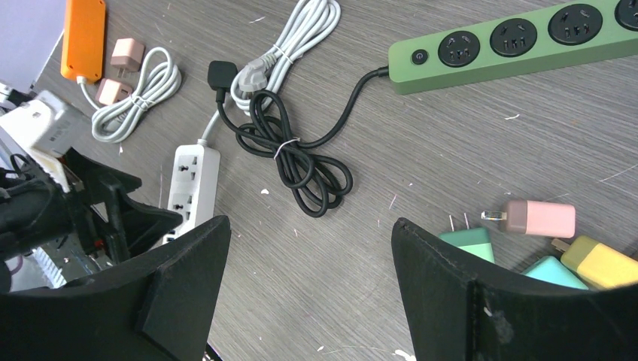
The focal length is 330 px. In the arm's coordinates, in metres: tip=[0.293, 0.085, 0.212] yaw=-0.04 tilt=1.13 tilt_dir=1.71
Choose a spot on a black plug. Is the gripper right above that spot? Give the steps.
Black plug: pixel (222, 69)
Spot straight below the gripper: (381, 243)
Gap right in the image ~ -0.182 m
Gap up in the image ~ 0.218 m
Image right, in the arm's axes = (cos(yaw), sin(yaw)) = (cos(-0.04), sin(-0.04)) = (0.999, -0.040)
Image up, in the arm's axes = (-sin(yaw), cos(yaw)) = (0.040, 0.999)
Move = gap right * image right + gap up * image up = -0.182 * (0.999, -0.040) + 0.218 * (0.040, 0.999) = (-0.173, 0.225) m
New position = tip + move = (0.293, 0.085) + (-0.173, 0.225) = (0.120, 0.310) m
Distance to move = sqrt((-0.173)**2 + 0.225**2) = 0.284 m
Lined up (within 0.02 m)? 0.284 >= 0.02, so no
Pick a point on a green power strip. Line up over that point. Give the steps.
Green power strip: pixel (585, 31)
Spot straight below the gripper: (381, 243)
Gap right in the image ~ 0.185 m
Gap up in the image ~ 0.167 m
Image right, in the arm's axes = (cos(yaw), sin(yaw)) = (cos(-0.04), sin(-0.04)) = (0.999, -0.040)
Image up, in the arm's axes = (-sin(yaw), cos(yaw)) = (0.040, 0.999)
Move = gap right * image right + gap up * image up = 0.185 * (0.999, -0.040) + 0.167 * (0.040, 0.999) = (0.191, 0.159) m
New position = tip + move = (0.293, 0.085) + (0.191, 0.159) = (0.484, 0.244) m
Distance to move = sqrt(0.191**2 + 0.159**2) = 0.249 m
Lined up to begin with (within 0.02 m)? 0.249 >= 0.02, so no
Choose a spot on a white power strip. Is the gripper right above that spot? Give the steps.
White power strip: pixel (195, 165)
Spot straight below the gripper: (381, 243)
Gap right in the image ~ -0.220 m
Gap up in the image ~ 0.099 m
Image right, in the arm's axes = (cos(yaw), sin(yaw)) = (cos(-0.04), sin(-0.04)) = (0.999, -0.040)
Image up, in the arm's axes = (-sin(yaw), cos(yaw)) = (0.040, 0.999)
Move = gap right * image right + gap up * image up = -0.220 * (0.999, -0.040) + 0.099 * (0.040, 0.999) = (-0.216, 0.108) m
New position = tip + move = (0.293, 0.085) + (-0.216, 0.108) = (0.077, 0.193) m
Distance to move = sqrt((-0.216)**2 + 0.108**2) = 0.241 m
Lined up (within 0.02 m)? 0.241 >= 0.02, so no
